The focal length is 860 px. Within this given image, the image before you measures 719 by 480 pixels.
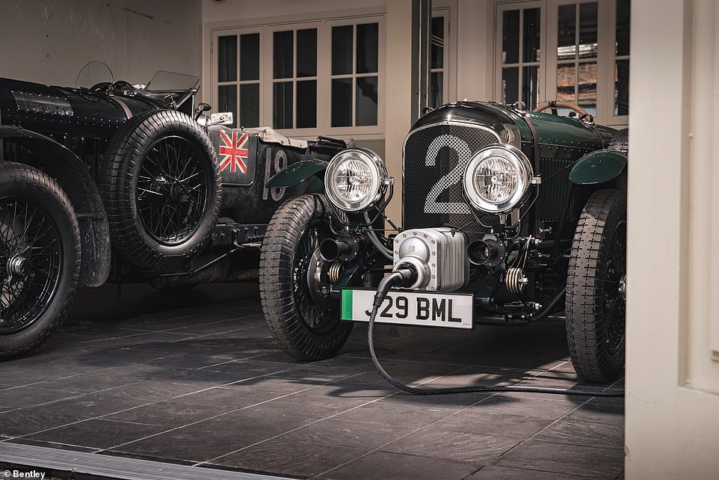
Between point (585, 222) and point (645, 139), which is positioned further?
point (585, 222)

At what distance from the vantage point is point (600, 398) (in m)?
3.30

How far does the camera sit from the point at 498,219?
12.3 feet

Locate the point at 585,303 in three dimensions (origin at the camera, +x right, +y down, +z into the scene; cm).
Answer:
(91, 26, 345)

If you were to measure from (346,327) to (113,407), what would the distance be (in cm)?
144

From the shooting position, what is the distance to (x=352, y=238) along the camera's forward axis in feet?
12.9

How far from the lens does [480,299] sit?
357 centimetres

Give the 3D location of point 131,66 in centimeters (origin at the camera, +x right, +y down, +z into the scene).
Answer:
(-241, -184, 912)

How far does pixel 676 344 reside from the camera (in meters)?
1.89

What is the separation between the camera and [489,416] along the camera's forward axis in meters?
2.99

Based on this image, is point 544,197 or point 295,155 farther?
point 295,155

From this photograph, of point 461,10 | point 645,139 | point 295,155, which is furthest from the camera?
point 461,10

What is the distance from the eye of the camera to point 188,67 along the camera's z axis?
10.2 meters

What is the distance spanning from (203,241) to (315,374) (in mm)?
1619

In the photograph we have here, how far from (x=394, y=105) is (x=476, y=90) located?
4.86ft

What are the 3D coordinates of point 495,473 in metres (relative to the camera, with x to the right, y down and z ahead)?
(0.37, 0.63, 2.30)

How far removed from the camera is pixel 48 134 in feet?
15.8

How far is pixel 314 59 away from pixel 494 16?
6.88 feet

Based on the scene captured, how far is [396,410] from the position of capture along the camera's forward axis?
3082 mm

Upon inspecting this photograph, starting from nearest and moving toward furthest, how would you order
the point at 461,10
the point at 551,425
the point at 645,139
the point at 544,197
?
the point at 645,139
the point at 551,425
the point at 544,197
the point at 461,10

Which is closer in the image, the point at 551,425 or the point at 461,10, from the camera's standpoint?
the point at 551,425

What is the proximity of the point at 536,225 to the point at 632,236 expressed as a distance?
2.33 metres

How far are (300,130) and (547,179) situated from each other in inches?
253
